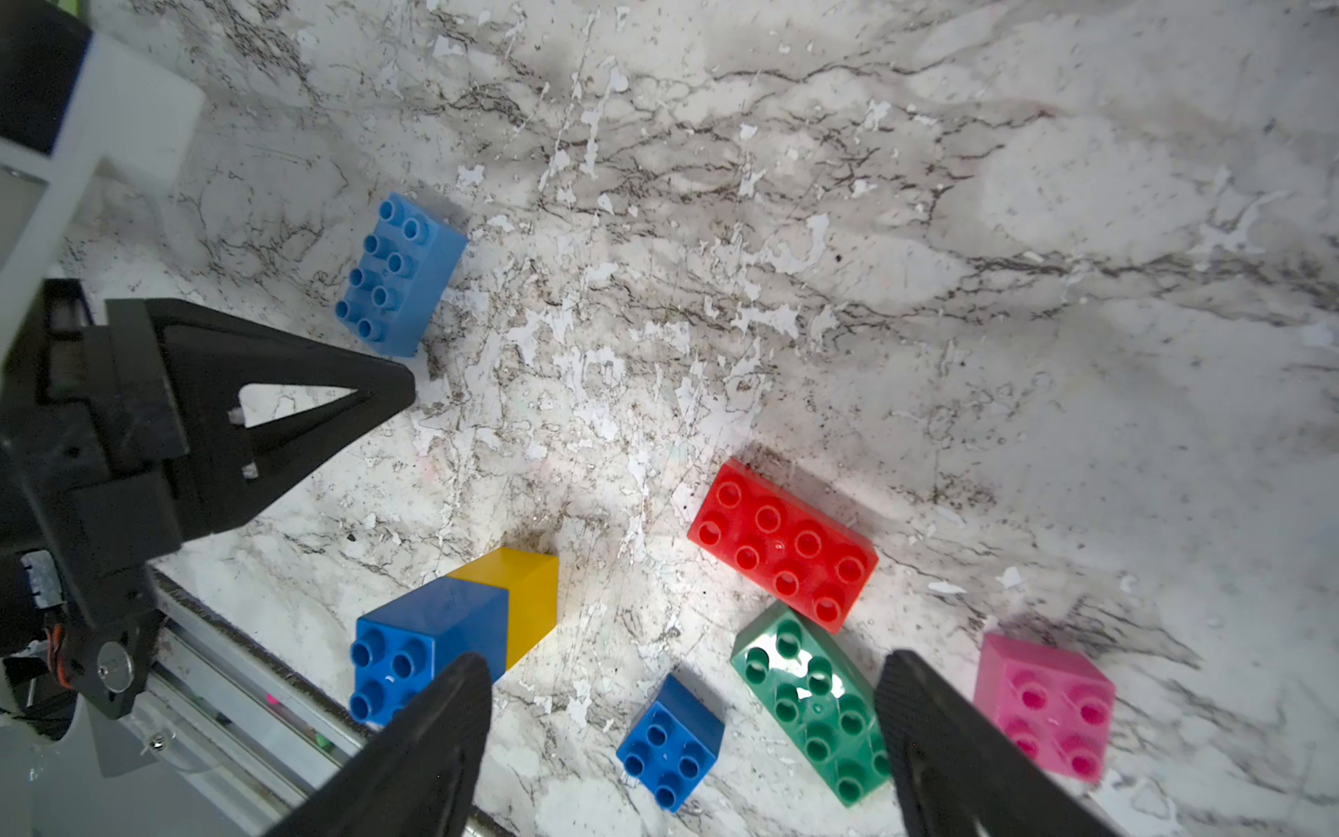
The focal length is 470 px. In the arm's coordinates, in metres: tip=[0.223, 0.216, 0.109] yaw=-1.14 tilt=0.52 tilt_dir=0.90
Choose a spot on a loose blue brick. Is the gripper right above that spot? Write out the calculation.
Loose blue brick: pixel (669, 739)
Where the gripper would land: (731, 558)
Error right in the image ≈ -0.024 m
Error up in the image ≈ -0.068 m
Image right, in the arm's axes = (cos(yaw), sin(yaw)) = (cos(-1.14), sin(-1.14)) = (0.418, -0.909)
Image up, in the arm's axes = (-sin(yaw), cos(yaw)) = (0.909, 0.418)
Move = error right × image right + error up × image up = -0.024 × (0.418, -0.909) + (-0.068) × (0.909, 0.418) = (-0.072, -0.007) m
Goal = tip + move = (0.223, 0.216) + (-0.072, -0.007) = (0.151, 0.209) m
Length of the move = √((-0.072)² + (-0.007)²) = 0.072 m
Lined up (within 0.02 m)? 0.072 ≥ 0.02, so no
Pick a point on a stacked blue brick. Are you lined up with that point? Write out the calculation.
Stacked blue brick: pixel (428, 645)
Where the gripper would land: (731, 558)
Error right in the image ≈ -0.087 m
Error up in the image ≈ -0.017 m
Image right, in the arm's axes = (cos(yaw), sin(yaw)) = (cos(-1.14), sin(-1.14)) = (0.418, -0.909)
Image up, in the arm's axes = (-sin(yaw), cos(yaw)) = (0.909, 0.418)
Move = error right × image right + error up × image up = -0.087 × (0.418, -0.909) + (-0.017) × (0.909, 0.418) = (-0.052, 0.072) m
Goal = tip + move = (0.223, 0.216) + (-0.052, 0.072) = (0.171, 0.288) m
Length of the move = √((-0.052)² + 0.072²) = 0.089 m
Lined up (within 0.02 m)? 0.089 ≥ 0.02, so no
